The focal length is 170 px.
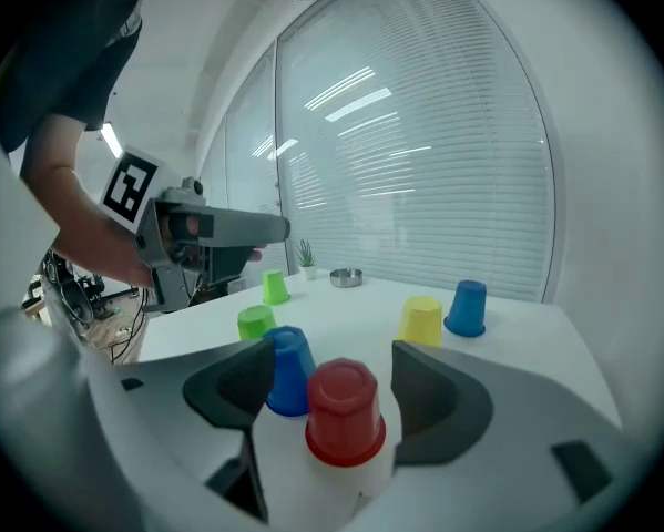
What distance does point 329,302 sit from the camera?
39.1cm

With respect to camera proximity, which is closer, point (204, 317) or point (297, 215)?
point (204, 317)

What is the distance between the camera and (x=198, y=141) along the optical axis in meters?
2.418

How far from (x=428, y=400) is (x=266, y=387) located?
0.077 m

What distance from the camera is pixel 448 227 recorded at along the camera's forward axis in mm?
398

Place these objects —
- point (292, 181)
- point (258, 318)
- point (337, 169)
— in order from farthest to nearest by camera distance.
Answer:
point (292, 181), point (337, 169), point (258, 318)

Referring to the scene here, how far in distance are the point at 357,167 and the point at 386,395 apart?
60.5cm

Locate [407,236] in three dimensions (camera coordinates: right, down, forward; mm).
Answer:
(230, -89, 481)

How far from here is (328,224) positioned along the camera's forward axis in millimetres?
671

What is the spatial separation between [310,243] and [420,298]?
0.624 metres

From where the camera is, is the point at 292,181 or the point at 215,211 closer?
the point at 215,211

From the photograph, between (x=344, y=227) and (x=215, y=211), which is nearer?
(x=215, y=211)

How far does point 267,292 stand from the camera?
0.385 metres

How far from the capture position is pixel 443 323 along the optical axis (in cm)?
25.6

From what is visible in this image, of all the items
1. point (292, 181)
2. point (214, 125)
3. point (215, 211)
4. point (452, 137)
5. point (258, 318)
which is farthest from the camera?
point (214, 125)

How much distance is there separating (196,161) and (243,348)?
478.4 cm

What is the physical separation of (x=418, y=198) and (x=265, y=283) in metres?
0.474

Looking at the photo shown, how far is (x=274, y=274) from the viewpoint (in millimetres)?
391

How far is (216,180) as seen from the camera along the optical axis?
65.87 inches

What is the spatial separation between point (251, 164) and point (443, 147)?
1146mm

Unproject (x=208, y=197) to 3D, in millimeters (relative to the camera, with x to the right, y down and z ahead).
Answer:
(-1943, -1064, 2168)

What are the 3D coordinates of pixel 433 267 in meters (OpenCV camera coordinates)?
(0.300, 0.006, 0.449)

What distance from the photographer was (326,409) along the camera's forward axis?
0.083 metres
